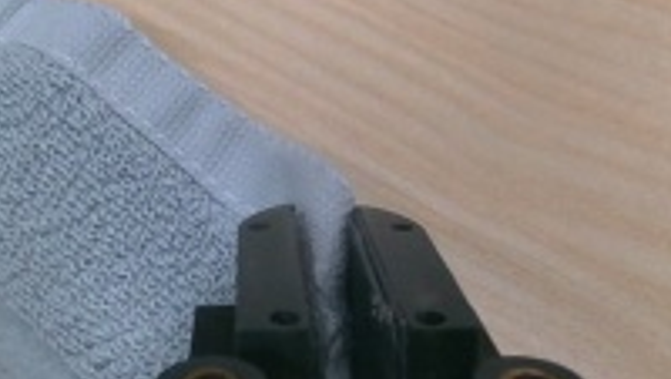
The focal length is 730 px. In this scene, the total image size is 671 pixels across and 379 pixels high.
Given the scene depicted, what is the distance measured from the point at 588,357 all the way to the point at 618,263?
0.69 inches

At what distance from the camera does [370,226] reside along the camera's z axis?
9.6cm

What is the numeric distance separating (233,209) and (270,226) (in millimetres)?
21

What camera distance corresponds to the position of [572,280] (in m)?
0.123

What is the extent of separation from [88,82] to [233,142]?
0.110ft

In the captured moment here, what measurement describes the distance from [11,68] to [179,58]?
0.034 m

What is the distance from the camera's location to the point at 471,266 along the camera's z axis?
0.410 feet

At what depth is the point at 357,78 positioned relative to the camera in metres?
0.144

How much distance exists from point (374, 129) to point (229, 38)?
0.036m

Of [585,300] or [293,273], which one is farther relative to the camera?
[585,300]

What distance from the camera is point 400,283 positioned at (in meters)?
0.083

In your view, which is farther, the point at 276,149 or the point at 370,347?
the point at 276,149

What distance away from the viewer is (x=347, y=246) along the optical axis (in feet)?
0.341

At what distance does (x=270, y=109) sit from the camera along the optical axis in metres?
0.139

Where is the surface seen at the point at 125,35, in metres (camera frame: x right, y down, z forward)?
(-0.043, -0.031, 0.147)

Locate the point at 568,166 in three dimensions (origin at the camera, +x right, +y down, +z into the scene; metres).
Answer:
(0.041, -0.004, 0.133)

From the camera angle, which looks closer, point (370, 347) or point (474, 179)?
point (370, 347)

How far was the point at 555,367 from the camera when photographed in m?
0.073

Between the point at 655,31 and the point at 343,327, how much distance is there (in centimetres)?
9.2

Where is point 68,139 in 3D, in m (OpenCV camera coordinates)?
(-0.049, -0.009, 0.129)

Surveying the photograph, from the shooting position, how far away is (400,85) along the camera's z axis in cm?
14.3
